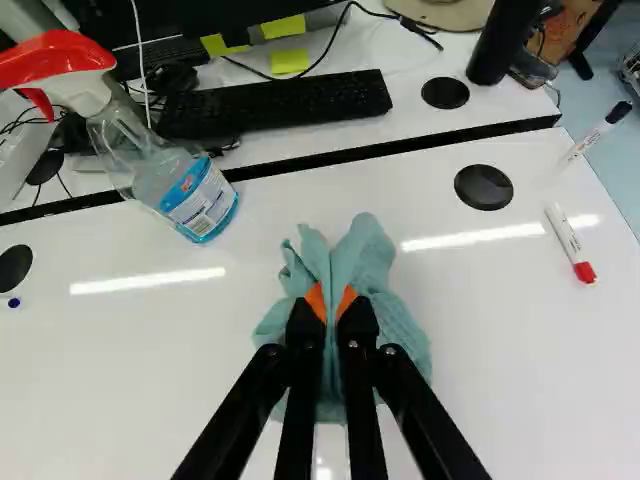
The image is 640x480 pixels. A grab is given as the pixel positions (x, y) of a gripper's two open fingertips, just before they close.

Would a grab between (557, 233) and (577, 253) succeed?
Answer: No

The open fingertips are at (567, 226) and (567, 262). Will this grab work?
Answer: No

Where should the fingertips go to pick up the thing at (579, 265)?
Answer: [[548, 246], [586, 240]]

